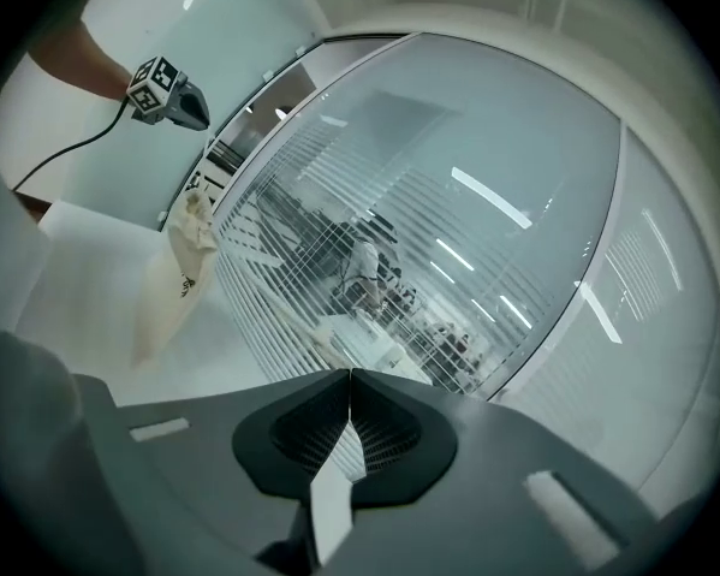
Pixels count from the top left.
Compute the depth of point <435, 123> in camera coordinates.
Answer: Maybe 41.3 cm.
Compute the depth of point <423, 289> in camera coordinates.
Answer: Maybe 38.0 cm.
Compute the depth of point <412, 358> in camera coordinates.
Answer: Maybe 36.7 cm.
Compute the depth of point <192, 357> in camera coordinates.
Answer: Maybe 31.2 cm.
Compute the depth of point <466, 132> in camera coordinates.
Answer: Maybe 38.0 cm.
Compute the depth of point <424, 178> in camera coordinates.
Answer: Maybe 41.0 cm.
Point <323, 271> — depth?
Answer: Around 46.8 cm.
